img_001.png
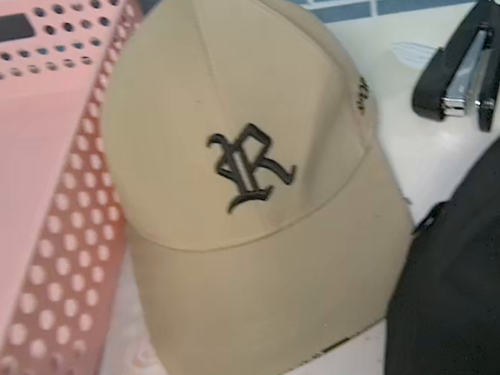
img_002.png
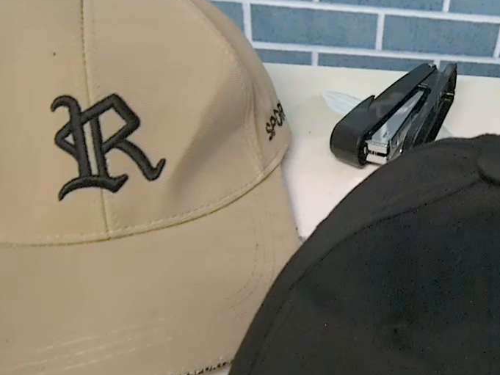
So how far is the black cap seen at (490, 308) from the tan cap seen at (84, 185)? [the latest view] 0.204 meters
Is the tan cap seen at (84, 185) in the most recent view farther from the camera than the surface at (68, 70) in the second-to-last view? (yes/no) no
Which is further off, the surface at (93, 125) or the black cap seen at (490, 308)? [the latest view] the surface at (93, 125)
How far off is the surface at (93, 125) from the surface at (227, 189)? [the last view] 0.069 meters
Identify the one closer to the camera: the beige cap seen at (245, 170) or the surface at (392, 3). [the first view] the beige cap seen at (245, 170)
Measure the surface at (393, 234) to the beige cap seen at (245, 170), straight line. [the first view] 0.095 meters
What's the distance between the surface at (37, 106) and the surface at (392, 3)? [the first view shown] 0.340 meters
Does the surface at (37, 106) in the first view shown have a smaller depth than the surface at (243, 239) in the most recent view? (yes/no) no
